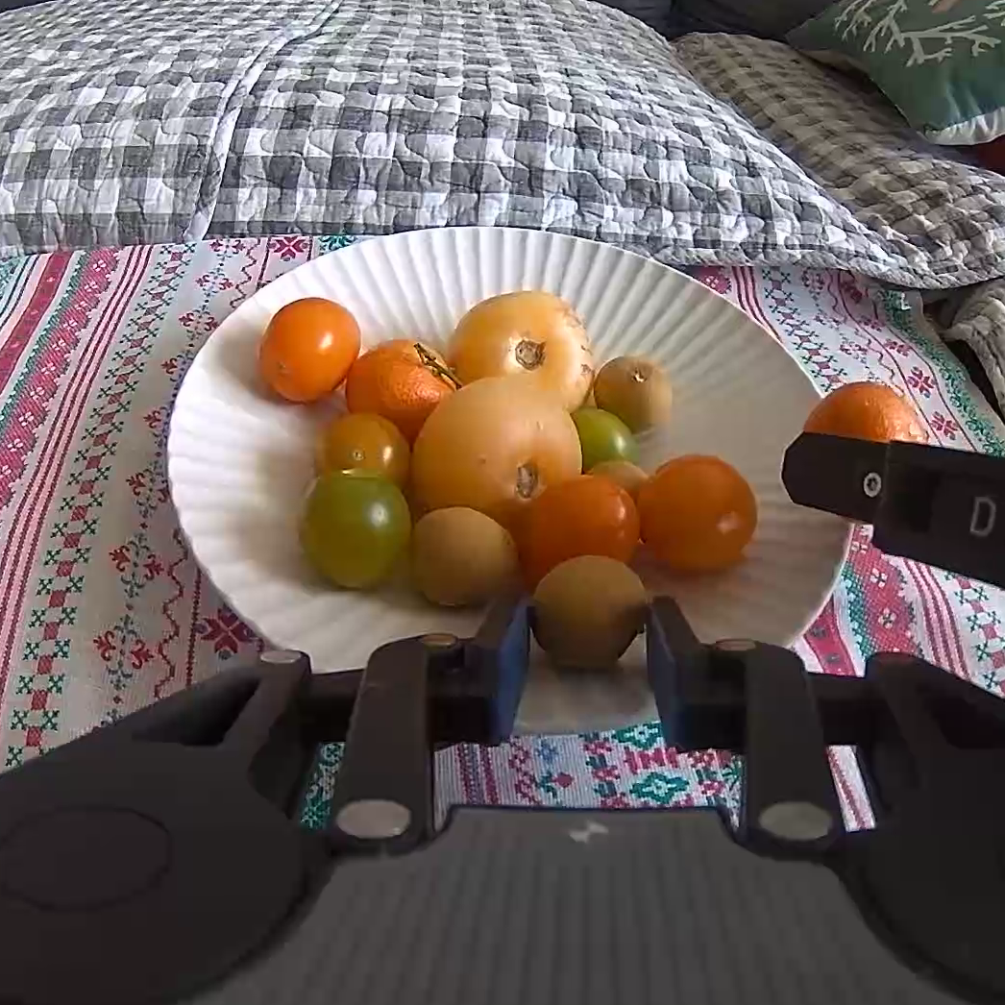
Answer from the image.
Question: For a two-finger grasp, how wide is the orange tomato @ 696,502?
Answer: Width-wise, the orange tomato @ 696,502 comes in at 0.033 m.

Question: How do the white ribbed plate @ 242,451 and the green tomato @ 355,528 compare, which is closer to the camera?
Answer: For the white ribbed plate @ 242,451 versus the green tomato @ 355,528, closer to the camera is the green tomato.

